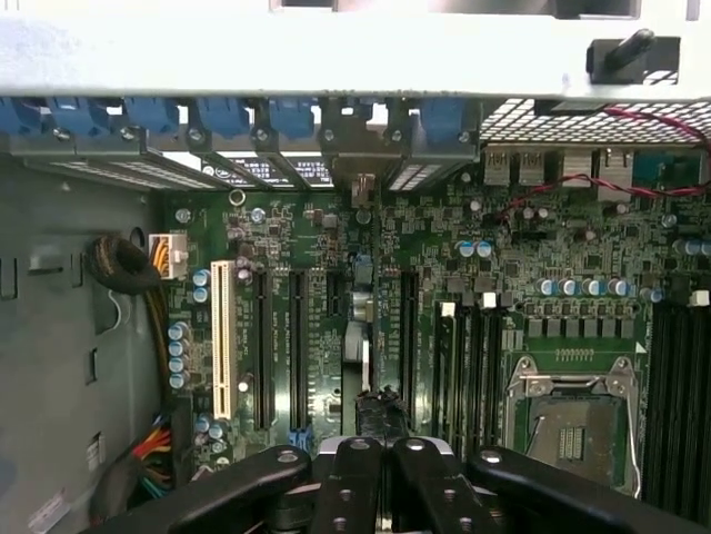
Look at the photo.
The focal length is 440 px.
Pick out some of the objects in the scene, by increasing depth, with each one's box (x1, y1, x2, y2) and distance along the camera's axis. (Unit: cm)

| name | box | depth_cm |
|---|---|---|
| blue plastic clip | [47, 97, 110, 137] | 12.0 |
| blue plastic clip | [197, 97, 250, 139] | 12.0 |
| blue plastic clip | [124, 97, 180, 135] | 12.0 |
| blue plastic clip | [269, 98, 314, 139] | 12.1 |
| blue plastic clip | [420, 98, 465, 145] | 12.1 |
| white PCI slot | [211, 260, 238, 419] | 23.0 |
| blue capacitor | [475, 240, 492, 258] | 23.5 |
| blue capacitor | [192, 269, 211, 287] | 23.8 |
| blue capacitor | [192, 287, 209, 304] | 23.8 |
| black memory slot | [400, 273, 419, 421] | 24.1 |
| black memory slot | [483, 313, 503, 446] | 24.2 |
| black memory slot | [289, 270, 308, 428] | 24.3 |
| black memory slot | [643, 304, 675, 506] | 24.4 |
| black memory slot | [679, 309, 708, 521] | 24.5 |
| green motherboard | [164, 169, 711, 494] | 24.6 |
| black memory slot | [253, 273, 276, 429] | 24.6 |
| black memory slot | [467, 307, 484, 449] | 24.6 |
| black memory slot | [661, 310, 690, 513] | 24.7 |

